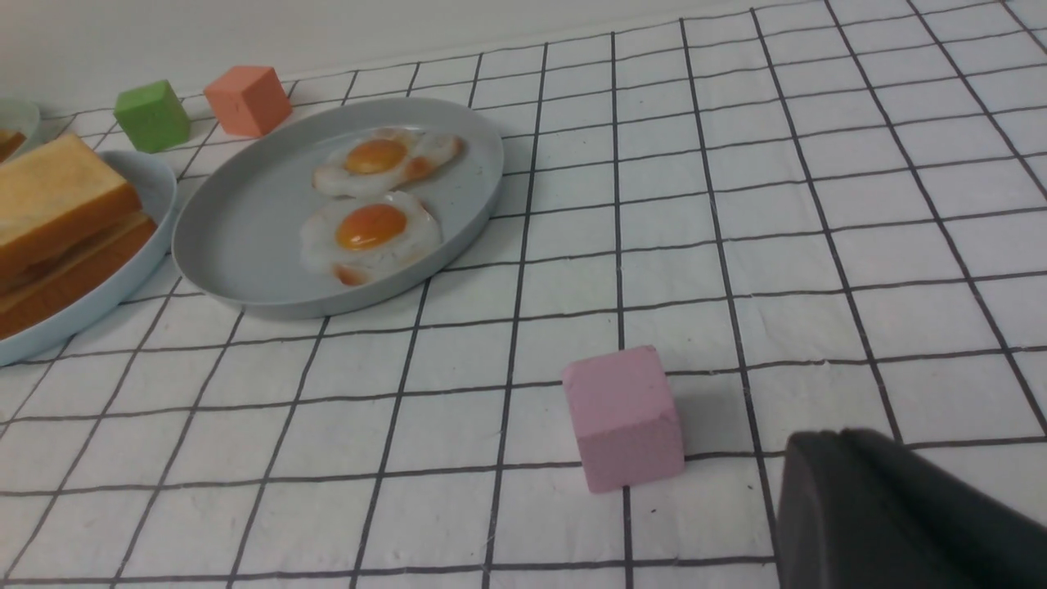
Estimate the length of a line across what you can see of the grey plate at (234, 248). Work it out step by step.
Actual size ≈ 18.3 cm
Opposite edges: (183, 273), (501, 146)
Size in the image = sqrt((501 - 183)^2 + (273 - 146)^2) = 342 px
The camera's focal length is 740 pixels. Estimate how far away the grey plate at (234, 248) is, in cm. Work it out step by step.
Depth = focal length * actual size / size in the image = 740 * 18.3 / 342 = 39.6 cm
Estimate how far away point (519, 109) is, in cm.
48.1
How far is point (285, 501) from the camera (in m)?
0.293
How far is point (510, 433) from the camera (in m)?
0.296
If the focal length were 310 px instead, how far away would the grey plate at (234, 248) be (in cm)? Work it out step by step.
Depth = focal length * actual size / size in the image = 310 * 18.3 / 342 = 16.6 cm
